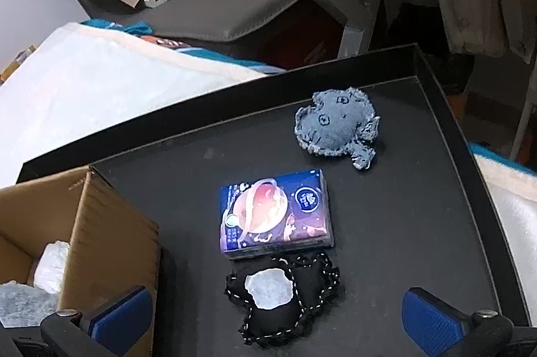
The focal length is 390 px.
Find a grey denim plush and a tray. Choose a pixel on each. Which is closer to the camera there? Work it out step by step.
Grey denim plush: pixel (336, 128), depth ≈ 26.2 cm
Tray: pixel (412, 216), depth ≈ 23.1 cm
Depths: 23.1 < 26.2
Answer: tray
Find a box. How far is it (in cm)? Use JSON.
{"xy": [109, 227], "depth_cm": 20.1}
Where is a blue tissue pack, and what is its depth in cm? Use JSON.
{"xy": [276, 211], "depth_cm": 23.6}
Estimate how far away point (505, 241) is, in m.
0.177
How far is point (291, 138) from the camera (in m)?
0.290
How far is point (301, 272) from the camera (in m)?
0.220
